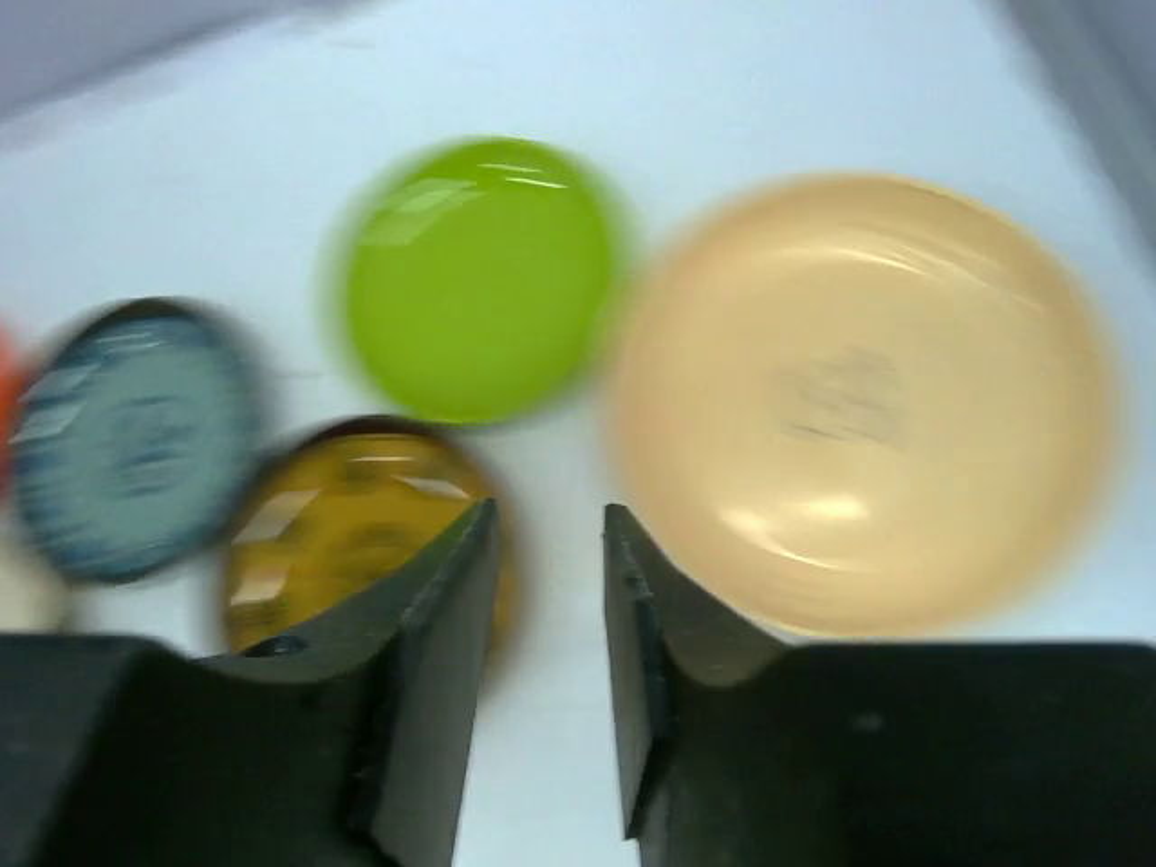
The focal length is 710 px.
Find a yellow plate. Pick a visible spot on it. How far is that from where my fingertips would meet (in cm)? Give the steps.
Where the fingertips would meet: pixel (548, 523), depth ≈ 14.9 cm
Yellow plate: pixel (354, 501), depth ≈ 34.2 cm
Forward = object depth - fingertip depth = 34.2 - 14.9 = 19.3 cm
Right of the fingertips ≈ -10.2 cm
Down from the fingertips ≈ 1.1 cm
Total distance = √(forward² + right² + down²) = √(19.3² + (-10.2)² + 1.1²) = 21.9 cm
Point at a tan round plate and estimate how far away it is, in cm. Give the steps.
Location: (860, 378)
Opposite edges: (611, 405), (1113, 405)
Apparent span = 1113 - 611 = 502 px
Actual span ≈ 20.5 cm
Distance = focal length · actual span / apparent span = 710 · 20.5 / 502 = 29.0 cm
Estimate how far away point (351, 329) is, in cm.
35.9
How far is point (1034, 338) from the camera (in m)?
0.299
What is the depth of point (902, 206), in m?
0.318
